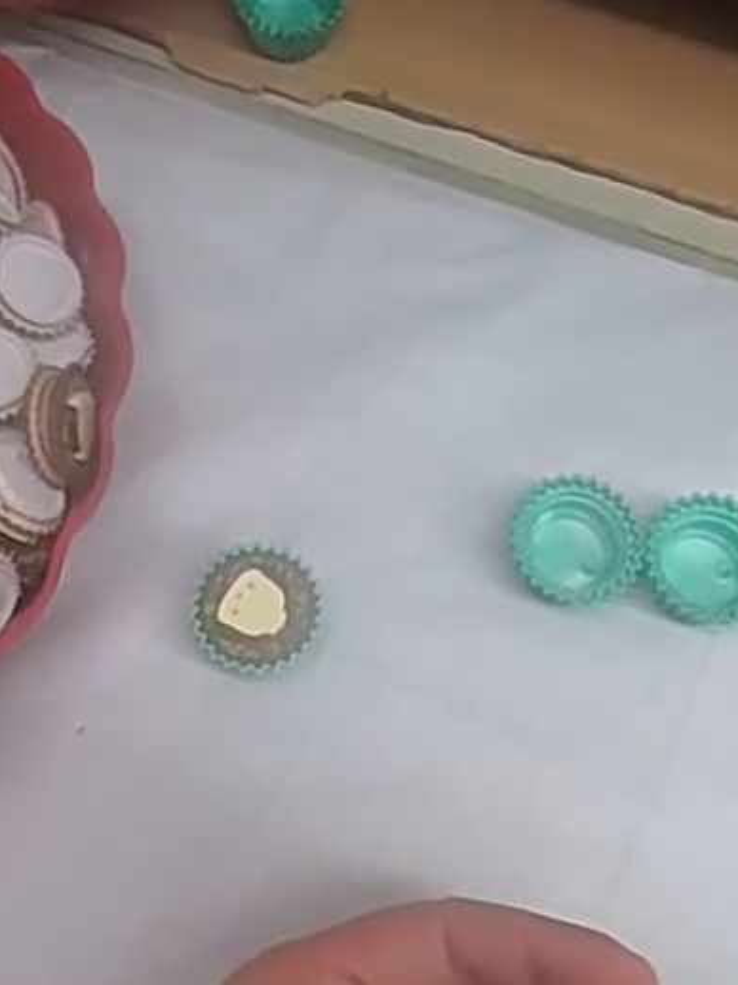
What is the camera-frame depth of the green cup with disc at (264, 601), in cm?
31.3
